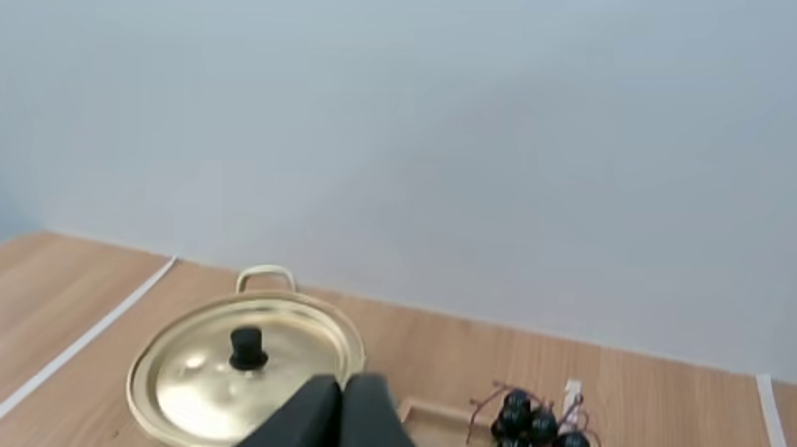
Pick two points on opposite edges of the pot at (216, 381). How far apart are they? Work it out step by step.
Real size: about 17.0 cm
Opposite edges: (135, 421), (337, 309)
Apparent size = sqrt((337 - 135)^2 + (421 - 309)^2) = 231 px
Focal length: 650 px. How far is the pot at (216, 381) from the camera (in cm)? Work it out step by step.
Depth = focal length * real size / apparent size = 650 * 17.0 / 231 = 47.8 cm
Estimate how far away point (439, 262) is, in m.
0.62
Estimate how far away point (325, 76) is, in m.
0.56
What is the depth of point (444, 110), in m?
0.55
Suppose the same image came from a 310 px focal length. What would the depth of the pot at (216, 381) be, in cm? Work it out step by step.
Depth = focal length * real size / apparent size = 310 * 17.0 / 231 = 22.8 cm
